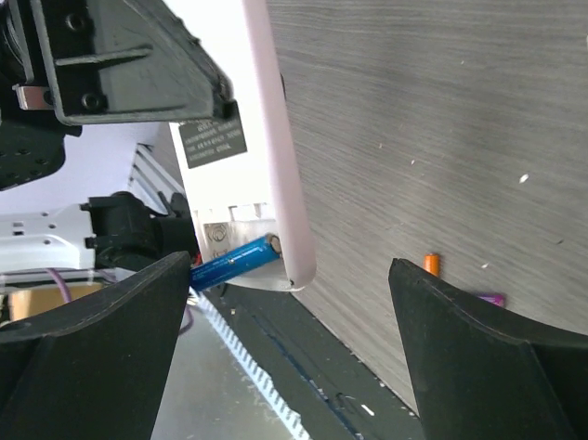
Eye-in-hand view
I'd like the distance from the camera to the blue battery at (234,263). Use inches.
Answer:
Approximately 5.2 inches.
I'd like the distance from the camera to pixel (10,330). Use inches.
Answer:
Approximately 2.8 inches.
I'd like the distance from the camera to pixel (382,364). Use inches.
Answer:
Approximately 11.8 inches.
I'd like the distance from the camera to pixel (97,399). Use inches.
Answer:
Approximately 3.2 inches.
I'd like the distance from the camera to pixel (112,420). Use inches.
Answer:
Approximately 3.5 inches.
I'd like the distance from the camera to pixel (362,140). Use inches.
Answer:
Approximately 12.7 inches.
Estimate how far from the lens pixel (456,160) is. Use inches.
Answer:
Approximately 10.3 inches.
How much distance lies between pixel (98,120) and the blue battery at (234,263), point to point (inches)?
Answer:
Approximately 3.1 inches.
